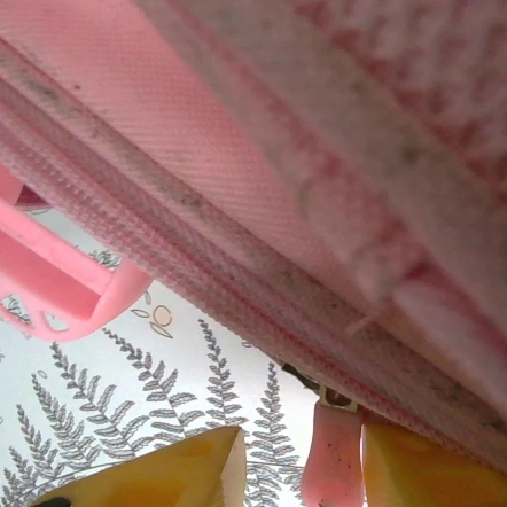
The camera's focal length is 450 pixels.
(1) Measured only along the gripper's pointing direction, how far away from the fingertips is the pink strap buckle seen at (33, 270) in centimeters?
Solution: 0.7
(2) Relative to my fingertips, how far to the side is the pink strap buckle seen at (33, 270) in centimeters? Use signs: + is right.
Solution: -5.1
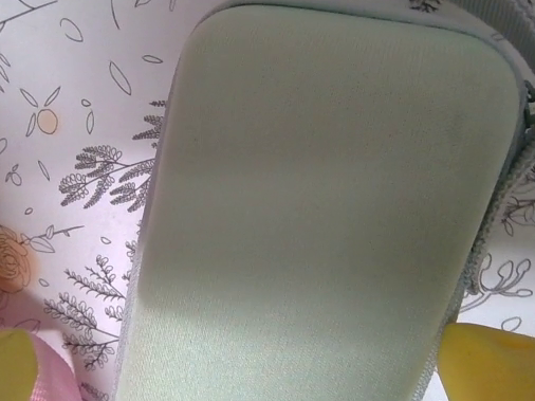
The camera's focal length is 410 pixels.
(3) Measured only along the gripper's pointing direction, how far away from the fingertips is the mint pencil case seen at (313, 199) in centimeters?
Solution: 0.9
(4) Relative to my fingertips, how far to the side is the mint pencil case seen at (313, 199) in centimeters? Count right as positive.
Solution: 1.6
